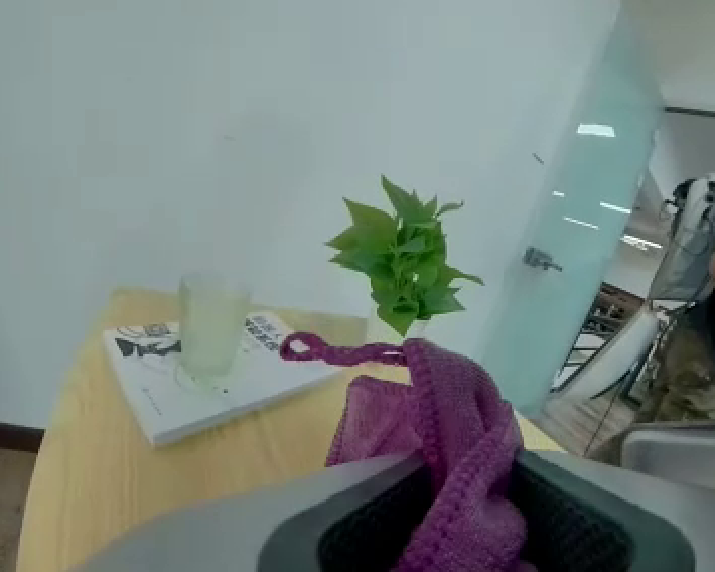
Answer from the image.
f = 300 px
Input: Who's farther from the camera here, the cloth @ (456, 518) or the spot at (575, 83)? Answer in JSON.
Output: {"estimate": "spot at (575, 83)"}
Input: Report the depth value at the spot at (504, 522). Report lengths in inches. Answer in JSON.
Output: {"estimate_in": 2.6}
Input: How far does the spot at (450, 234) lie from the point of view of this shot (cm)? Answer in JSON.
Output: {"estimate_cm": 103.3}
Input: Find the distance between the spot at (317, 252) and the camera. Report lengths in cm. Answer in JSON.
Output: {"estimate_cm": 90.7}
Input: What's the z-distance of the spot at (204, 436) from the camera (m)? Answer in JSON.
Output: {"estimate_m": 0.280}
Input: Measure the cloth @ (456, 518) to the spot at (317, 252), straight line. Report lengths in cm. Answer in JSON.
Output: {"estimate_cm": 86.8}
